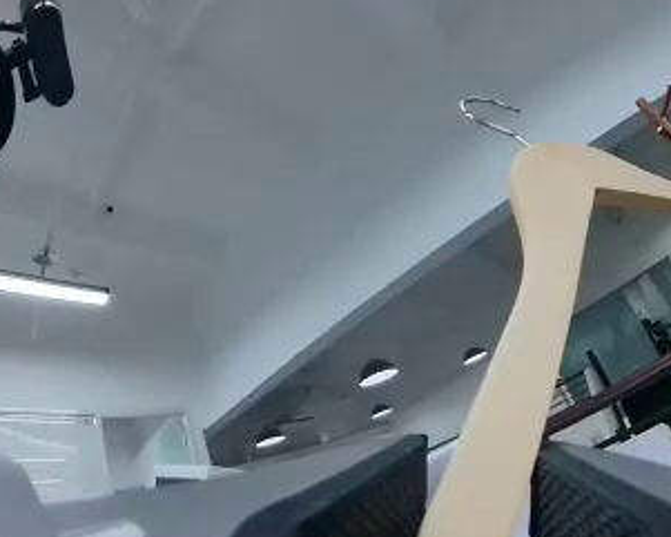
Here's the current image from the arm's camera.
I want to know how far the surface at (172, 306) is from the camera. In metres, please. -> 4.05m
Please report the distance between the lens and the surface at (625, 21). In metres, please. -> 1.25m
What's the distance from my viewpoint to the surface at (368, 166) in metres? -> 2.52m
